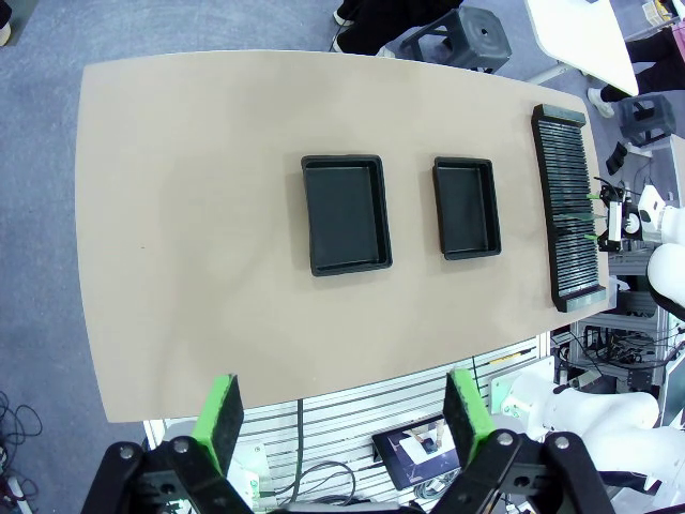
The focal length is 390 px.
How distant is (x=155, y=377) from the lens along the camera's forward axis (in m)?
0.540

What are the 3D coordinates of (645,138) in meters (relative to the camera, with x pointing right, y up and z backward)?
(2.496, 1.016, -2.346)

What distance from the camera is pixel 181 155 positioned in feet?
1.808

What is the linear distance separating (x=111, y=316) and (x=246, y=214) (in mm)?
269

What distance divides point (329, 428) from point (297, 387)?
23.2cm

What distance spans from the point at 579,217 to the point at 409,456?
0.691 m

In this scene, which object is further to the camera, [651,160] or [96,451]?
[651,160]

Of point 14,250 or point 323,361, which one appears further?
point 14,250

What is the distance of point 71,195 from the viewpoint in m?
1.201

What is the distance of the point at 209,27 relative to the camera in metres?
1.357

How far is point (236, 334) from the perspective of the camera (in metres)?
0.583

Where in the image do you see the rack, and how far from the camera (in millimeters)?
[567, 214], 801 millimeters

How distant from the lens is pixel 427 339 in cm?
69.6

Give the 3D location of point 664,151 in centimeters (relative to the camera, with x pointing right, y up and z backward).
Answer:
(308.7, 106.2, -265.3)

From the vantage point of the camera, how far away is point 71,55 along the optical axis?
1149 mm

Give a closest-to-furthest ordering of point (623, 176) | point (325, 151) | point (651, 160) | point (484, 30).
point (325, 151) → point (484, 30) → point (623, 176) → point (651, 160)

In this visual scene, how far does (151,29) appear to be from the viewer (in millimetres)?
1269

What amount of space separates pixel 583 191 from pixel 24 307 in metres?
1.917
